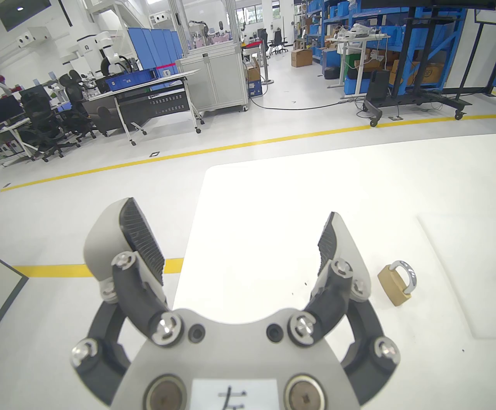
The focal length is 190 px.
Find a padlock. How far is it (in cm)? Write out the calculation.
Pixel: (394, 285)
Opposite edges: (389, 265), (409, 297)
Apparent span = sqrt((409 - 389)**2 + (297 - 265)**2) = 38 px
Actual span ~ 4.4 cm
Depth = focal length * actual span / apparent span = 190 * 4.4 / 38 = 22.0 cm
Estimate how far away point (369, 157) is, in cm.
45.3
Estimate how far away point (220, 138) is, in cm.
231.0
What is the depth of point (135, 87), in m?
2.055
